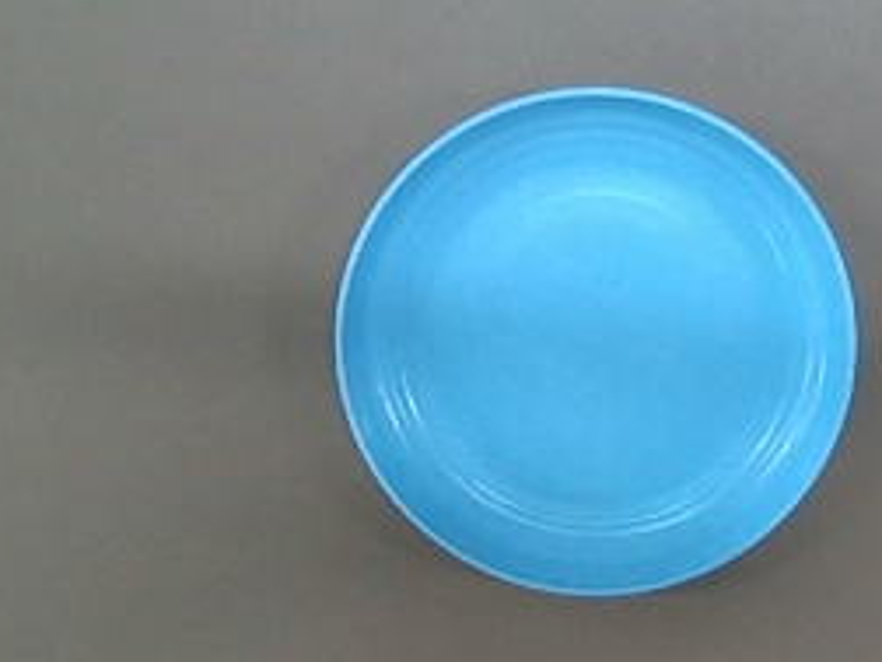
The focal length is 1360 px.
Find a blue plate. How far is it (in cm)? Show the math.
Location: (596, 320)
Edges: (337, 341), (855, 341)
Size in the image = 855 - 337 = 518 px
True size ≈ 19.7 cm
Distance from the camera = focal length × true size / size in the image = 1360 × 19.7 / 518 = 51.7 cm
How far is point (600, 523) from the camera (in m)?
0.543
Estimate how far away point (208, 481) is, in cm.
54.6
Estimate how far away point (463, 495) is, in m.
0.536
